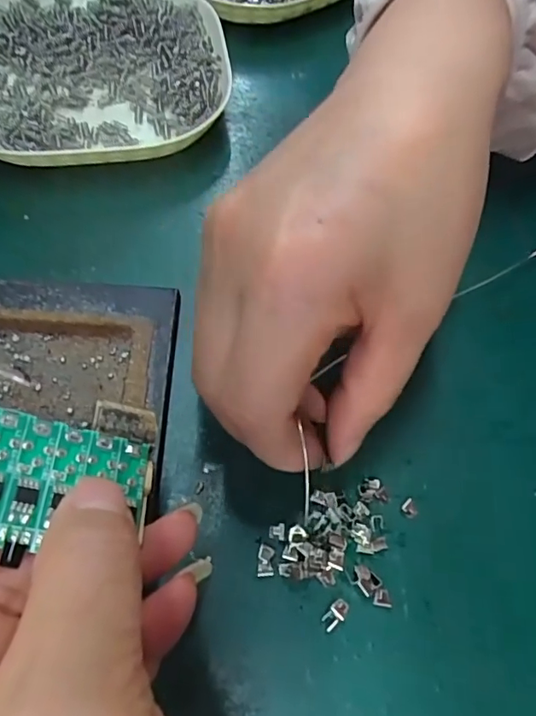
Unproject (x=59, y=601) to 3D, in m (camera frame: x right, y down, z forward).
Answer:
(-0.036, 0.042, 0.088)

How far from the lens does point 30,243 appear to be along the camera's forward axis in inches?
8.94

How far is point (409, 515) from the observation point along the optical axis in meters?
0.182

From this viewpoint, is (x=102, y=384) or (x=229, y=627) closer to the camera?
(x=229, y=627)

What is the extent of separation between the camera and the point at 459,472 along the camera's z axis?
19.2 centimetres

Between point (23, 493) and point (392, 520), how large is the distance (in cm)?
12.1

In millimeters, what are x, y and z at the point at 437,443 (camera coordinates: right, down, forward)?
(63, 32, 198)

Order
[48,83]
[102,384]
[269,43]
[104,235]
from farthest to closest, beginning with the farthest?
[269,43]
[48,83]
[104,235]
[102,384]

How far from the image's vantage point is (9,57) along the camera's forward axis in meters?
0.277

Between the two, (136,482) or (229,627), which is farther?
(229,627)

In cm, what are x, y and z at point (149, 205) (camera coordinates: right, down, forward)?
(-5.6, -7.1, 24.1)

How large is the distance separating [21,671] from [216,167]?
22.9cm

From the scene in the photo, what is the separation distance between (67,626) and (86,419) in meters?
0.113

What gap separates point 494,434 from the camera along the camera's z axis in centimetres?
20.3

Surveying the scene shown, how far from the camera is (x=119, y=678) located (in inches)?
3.18

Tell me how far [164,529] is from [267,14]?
0.971ft

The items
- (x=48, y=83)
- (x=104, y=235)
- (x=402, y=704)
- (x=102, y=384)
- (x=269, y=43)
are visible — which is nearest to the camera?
(x=402, y=704)

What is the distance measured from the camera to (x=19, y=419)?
0.127m

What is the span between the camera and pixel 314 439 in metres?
0.168

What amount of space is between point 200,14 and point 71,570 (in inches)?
12.02

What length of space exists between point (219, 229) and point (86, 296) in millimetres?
87

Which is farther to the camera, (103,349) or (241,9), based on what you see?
(241,9)

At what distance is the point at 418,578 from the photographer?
0.574 ft
